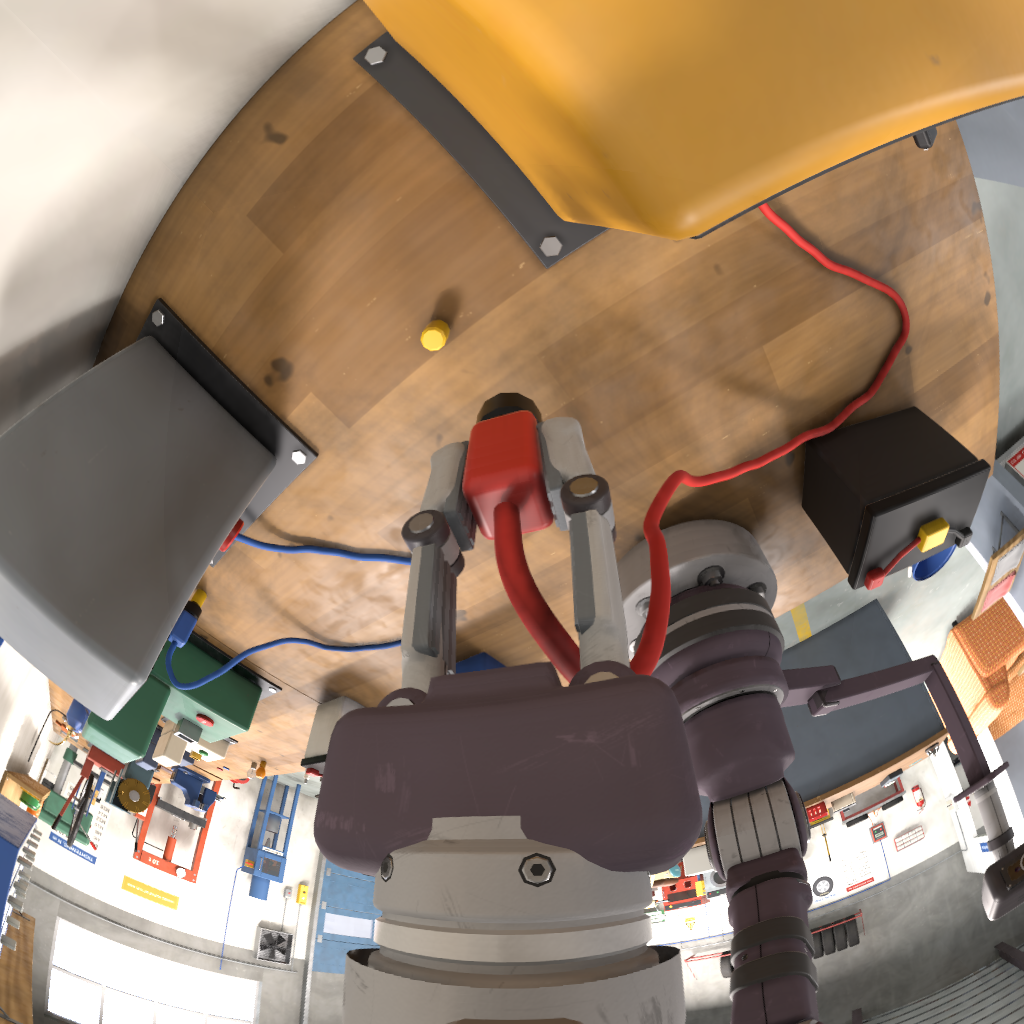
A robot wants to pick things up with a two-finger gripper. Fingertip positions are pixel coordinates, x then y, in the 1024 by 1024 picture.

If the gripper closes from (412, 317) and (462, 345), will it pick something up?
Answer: Yes

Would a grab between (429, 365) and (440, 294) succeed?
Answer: Yes

